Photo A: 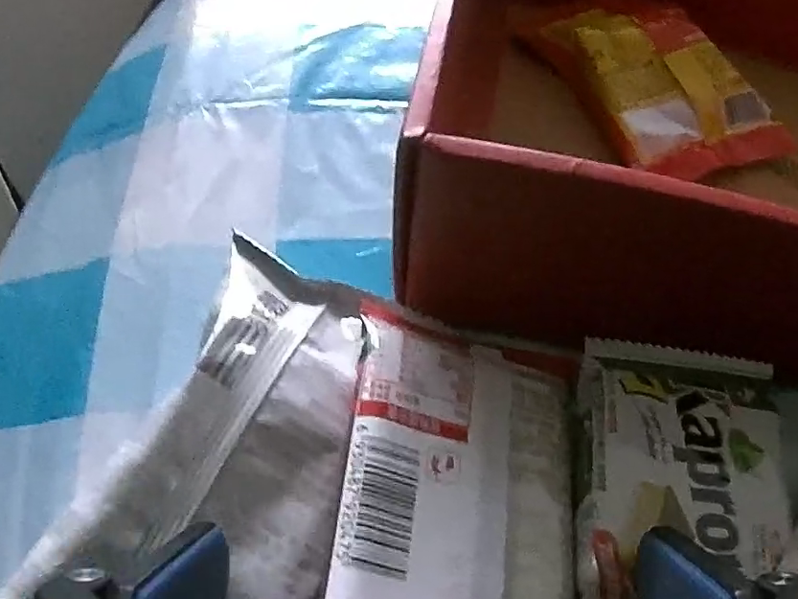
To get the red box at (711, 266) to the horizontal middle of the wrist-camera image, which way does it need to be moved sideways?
Left
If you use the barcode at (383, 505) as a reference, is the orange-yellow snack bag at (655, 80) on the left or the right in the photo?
Right
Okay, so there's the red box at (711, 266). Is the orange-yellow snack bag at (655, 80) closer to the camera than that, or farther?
Farther
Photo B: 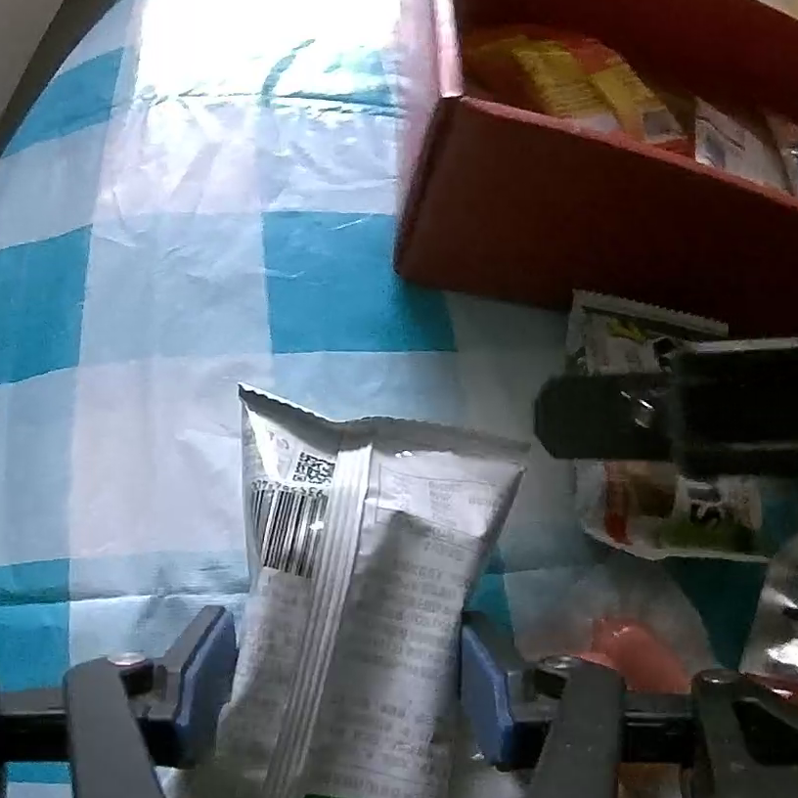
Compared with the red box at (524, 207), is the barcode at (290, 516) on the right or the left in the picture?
Left
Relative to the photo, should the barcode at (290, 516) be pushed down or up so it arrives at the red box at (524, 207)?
Up
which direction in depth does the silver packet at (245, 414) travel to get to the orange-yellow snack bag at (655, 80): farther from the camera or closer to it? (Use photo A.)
Farther
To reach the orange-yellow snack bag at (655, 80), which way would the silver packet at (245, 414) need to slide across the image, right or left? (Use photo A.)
Right
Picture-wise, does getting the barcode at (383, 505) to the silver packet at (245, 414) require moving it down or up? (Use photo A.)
Up
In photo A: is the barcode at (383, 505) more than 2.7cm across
Nope
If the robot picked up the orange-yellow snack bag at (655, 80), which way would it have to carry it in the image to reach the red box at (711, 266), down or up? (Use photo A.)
Down
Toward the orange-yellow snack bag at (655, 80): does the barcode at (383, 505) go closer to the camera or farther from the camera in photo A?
Farther
